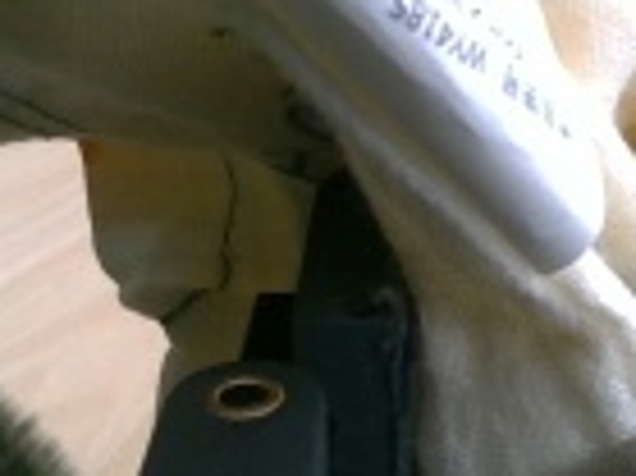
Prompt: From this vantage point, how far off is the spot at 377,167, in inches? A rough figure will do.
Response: About 3 in.

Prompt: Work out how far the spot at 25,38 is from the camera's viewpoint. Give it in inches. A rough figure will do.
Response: About 3 in.

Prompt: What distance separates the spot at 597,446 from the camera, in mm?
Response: About 80 mm.

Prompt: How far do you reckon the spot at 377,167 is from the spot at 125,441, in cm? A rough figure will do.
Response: About 29 cm.

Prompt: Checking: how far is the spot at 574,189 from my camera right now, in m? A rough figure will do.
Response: About 0.07 m.

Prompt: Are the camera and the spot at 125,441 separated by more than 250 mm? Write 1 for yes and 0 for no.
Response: 1

